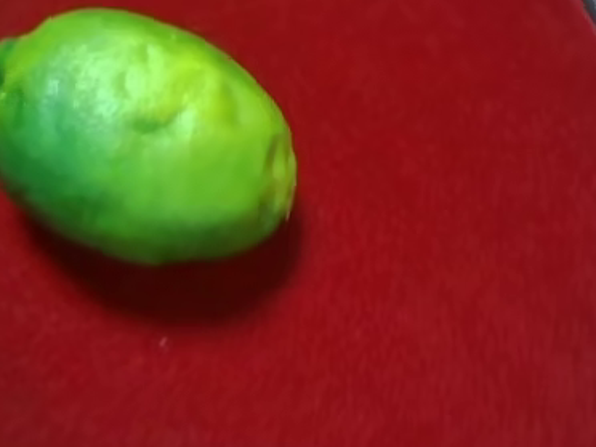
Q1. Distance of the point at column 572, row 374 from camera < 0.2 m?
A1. no

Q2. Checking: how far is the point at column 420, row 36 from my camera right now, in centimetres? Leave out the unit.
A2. 30.2

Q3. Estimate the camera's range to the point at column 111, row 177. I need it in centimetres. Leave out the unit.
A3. 23.1

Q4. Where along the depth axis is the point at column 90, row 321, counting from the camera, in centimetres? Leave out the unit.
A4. 27.4

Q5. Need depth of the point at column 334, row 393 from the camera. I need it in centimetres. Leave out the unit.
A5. 28.1

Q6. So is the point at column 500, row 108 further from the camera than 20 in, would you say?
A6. no

